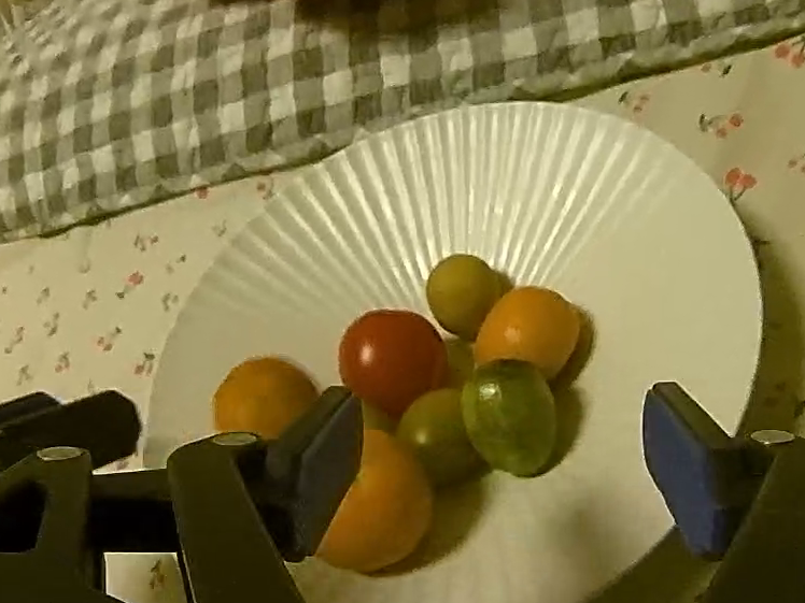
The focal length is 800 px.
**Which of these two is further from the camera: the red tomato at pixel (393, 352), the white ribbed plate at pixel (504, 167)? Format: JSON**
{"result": "white ribbed plate"}

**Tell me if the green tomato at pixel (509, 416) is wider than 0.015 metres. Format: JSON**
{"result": true}

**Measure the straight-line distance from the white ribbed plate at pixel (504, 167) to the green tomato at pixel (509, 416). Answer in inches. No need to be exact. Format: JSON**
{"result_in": 4}

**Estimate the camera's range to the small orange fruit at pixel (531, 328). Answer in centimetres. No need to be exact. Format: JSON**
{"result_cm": 25}

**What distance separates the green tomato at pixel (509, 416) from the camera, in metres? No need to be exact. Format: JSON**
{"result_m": 0.22}

